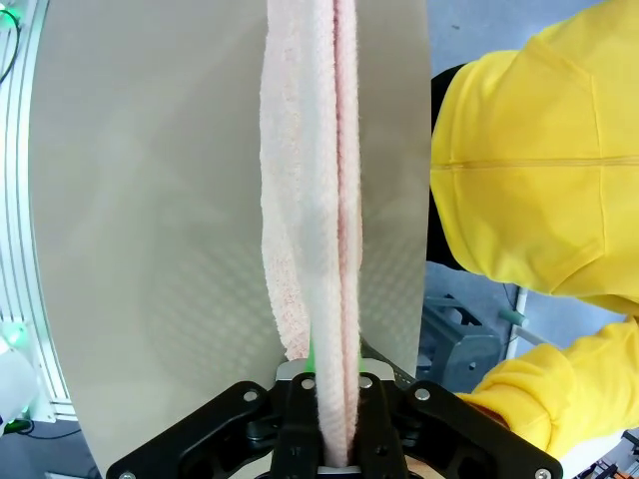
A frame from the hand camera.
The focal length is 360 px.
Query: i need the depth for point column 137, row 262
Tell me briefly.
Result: Maybe 17.8 inches.
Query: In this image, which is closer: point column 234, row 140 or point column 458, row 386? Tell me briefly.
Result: Closer: point column 234, row 140
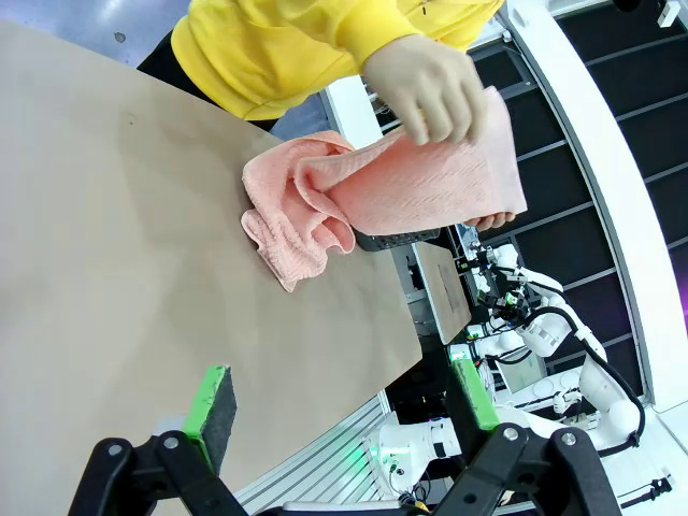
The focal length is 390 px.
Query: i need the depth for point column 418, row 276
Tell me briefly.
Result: Maybe 83.0 inches.
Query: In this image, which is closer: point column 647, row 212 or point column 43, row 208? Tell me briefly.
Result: Closer: point column 43, row 208
